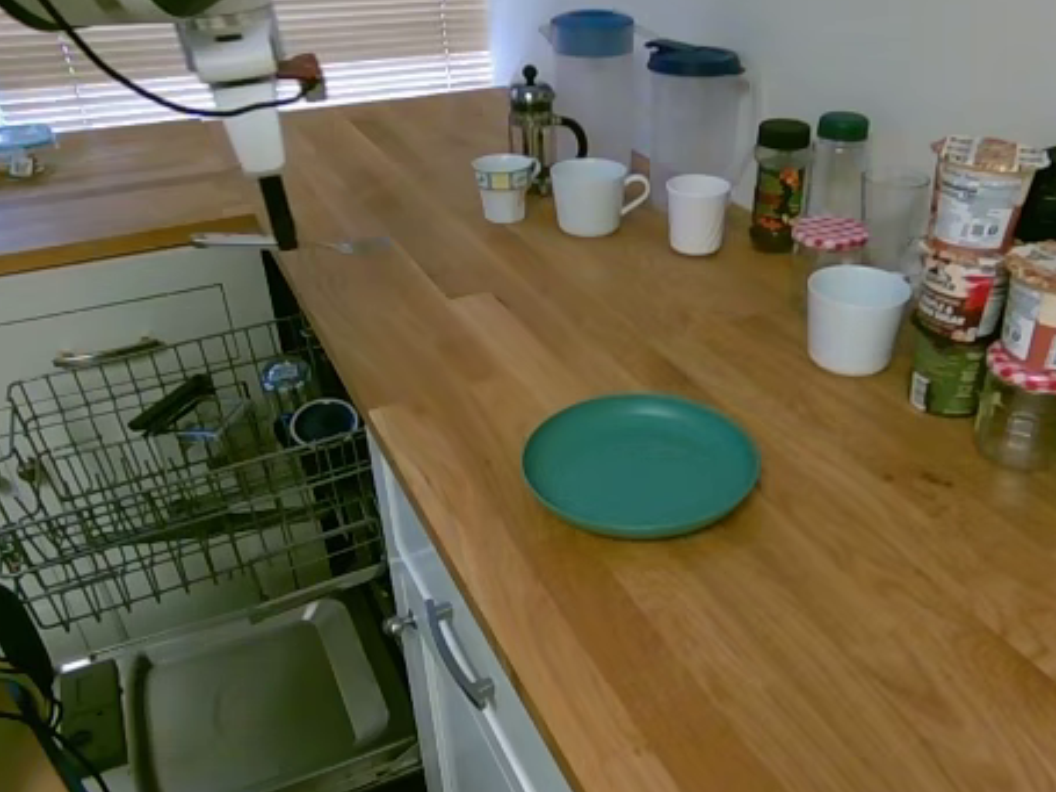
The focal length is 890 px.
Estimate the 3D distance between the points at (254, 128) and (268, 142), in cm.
1.5
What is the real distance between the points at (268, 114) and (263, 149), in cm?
2.9
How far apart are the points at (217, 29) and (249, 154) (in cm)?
10.7
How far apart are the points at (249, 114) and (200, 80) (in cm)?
4.4
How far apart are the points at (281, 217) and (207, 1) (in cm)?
22.2
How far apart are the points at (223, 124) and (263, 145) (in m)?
0.034
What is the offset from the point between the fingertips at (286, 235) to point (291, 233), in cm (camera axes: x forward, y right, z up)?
-1.0, 0.8, 0.0
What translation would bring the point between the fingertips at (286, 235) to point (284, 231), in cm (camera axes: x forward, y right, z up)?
-1.4, 0.3, 0.2
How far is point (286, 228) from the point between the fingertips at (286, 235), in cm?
1.6
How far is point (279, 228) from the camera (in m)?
0.891
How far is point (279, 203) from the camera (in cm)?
87.4
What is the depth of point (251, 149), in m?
0.764
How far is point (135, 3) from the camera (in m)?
0.670
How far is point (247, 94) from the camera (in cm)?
74.9
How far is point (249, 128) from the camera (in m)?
0.756
